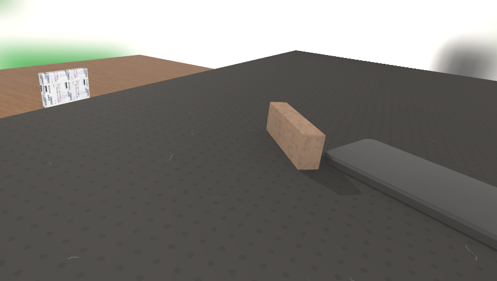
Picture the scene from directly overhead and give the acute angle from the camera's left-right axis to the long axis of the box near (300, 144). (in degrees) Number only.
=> 76
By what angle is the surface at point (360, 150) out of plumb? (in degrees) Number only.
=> 90
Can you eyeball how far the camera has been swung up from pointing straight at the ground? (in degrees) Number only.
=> 68
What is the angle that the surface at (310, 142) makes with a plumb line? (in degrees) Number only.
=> 0
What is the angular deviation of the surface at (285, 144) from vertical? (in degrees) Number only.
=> 0
